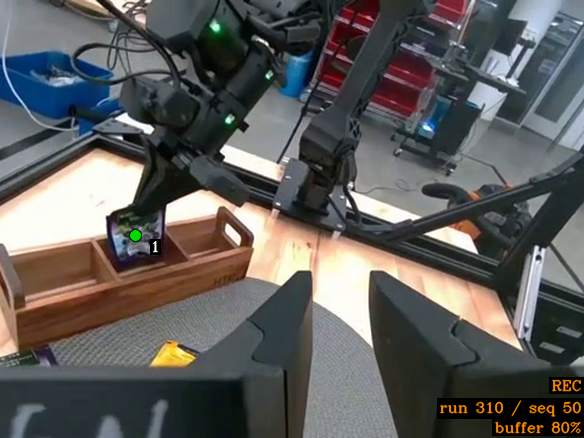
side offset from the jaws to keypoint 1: 18.8 centimeters left.
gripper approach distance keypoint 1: 28.2 centimeters.
